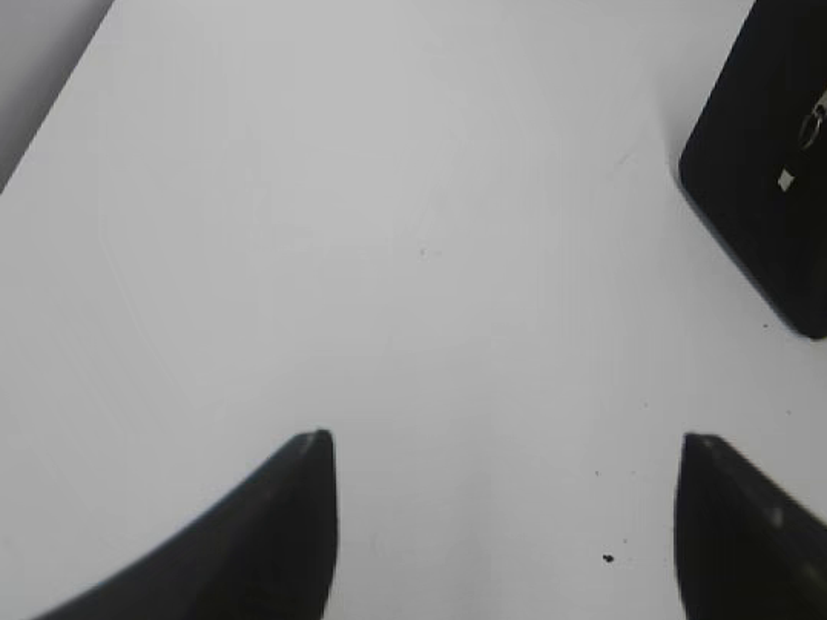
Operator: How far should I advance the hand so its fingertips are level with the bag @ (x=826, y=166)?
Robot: about 11.2 in
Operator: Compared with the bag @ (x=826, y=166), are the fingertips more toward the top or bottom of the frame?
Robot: bottom
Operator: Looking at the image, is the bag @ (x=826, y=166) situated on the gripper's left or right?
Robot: right
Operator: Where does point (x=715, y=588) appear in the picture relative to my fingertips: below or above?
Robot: below
